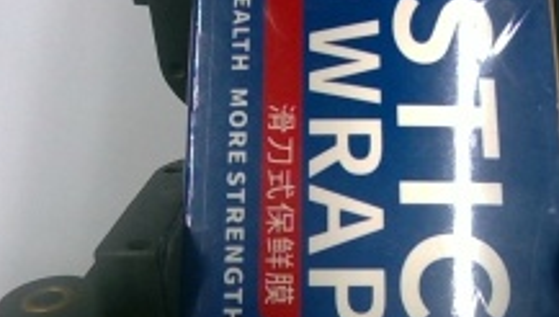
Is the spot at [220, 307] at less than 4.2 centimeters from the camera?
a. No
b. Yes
a. No
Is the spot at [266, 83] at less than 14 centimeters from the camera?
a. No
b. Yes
b. Yes
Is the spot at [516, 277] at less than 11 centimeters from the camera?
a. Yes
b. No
a. Yes
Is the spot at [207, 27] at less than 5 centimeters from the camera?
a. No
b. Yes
a. No
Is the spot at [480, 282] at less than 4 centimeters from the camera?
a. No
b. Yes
a. No
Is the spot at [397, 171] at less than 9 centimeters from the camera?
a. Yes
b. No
a. Yes
